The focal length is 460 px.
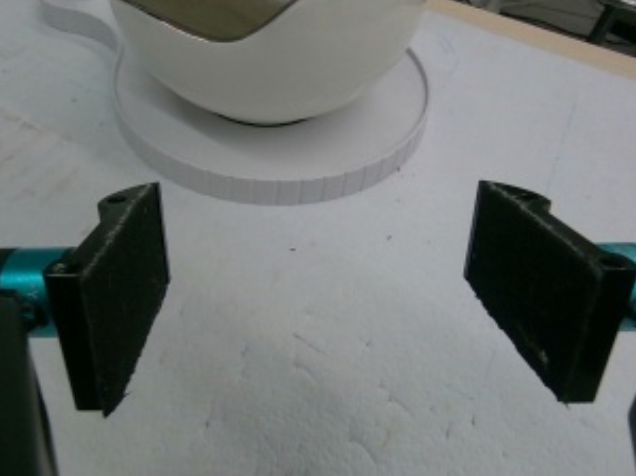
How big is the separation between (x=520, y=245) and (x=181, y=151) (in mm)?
151

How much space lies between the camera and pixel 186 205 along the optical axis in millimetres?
199

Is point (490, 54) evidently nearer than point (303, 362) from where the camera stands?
No

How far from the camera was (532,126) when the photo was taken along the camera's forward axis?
26.0cm

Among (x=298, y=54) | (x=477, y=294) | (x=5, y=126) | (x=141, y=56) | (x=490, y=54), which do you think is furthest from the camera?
(x=490, y=54)

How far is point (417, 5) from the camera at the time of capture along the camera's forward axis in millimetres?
179

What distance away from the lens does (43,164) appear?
20.4 cm

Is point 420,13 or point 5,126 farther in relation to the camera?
point 5,126

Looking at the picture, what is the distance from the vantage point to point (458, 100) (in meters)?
0.268

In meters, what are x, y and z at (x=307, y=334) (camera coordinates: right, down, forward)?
(-0.004, 0.035, 0.168)

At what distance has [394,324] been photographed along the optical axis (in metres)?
0.176

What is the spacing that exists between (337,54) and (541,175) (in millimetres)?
130

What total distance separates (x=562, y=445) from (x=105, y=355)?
0.149 meters

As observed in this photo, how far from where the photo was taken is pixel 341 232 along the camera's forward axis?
0.199 meters

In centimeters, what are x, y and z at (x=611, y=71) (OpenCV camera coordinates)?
(19.1, -10.9, 31.7)

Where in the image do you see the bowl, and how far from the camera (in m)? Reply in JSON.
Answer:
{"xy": [277, 56], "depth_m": 0.159}

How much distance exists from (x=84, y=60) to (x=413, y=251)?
8.40 inches

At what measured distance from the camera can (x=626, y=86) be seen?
0.297 meters
